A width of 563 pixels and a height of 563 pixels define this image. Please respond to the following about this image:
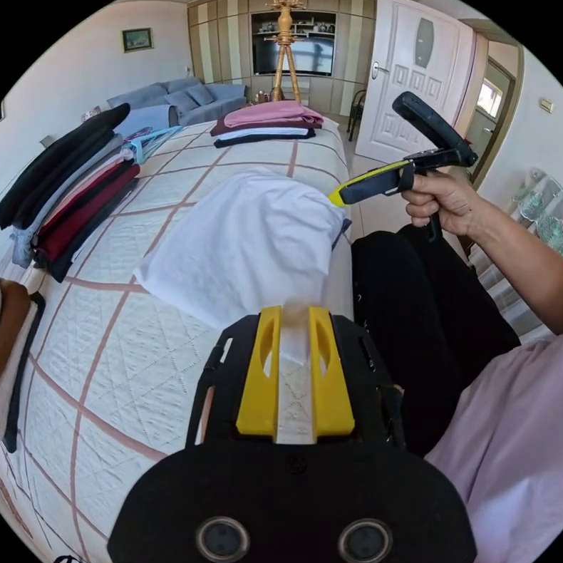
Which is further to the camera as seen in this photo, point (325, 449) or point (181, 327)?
point (181, 327)

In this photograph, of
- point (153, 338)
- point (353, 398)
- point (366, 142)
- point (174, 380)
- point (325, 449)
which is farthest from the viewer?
point (366, 142)

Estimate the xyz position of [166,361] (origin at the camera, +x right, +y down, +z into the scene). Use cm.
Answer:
(-12.3, 8.1, 18.1)

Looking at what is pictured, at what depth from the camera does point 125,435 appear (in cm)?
13.2

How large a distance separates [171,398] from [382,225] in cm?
145.2

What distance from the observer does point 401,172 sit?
17.7 cm

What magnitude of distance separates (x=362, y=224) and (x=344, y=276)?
114.3cm

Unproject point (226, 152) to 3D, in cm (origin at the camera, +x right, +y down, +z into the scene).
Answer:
(-15.4, -36.4, 49.7)

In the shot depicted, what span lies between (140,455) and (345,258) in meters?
0.372

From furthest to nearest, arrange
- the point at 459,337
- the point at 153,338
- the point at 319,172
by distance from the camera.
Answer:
the point at 319,172
the point at 459,337
the point at 153,338

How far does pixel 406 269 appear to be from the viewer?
29.4cm

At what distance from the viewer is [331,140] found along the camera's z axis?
564 millimetres

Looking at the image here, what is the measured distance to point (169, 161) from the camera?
0.521 metres

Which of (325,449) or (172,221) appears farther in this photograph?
(172,221)

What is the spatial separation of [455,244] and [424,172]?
1.487 metres

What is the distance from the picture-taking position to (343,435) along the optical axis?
53 mm

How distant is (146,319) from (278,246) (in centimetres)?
18.6

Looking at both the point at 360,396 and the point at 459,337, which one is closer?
the point at 360,396

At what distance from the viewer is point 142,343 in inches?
7.62

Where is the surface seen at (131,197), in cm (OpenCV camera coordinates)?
(-37.8, -22.7, 41.1)

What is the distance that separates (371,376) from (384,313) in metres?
0.240

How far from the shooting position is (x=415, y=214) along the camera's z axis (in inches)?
8.37

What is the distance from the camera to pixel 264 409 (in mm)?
62
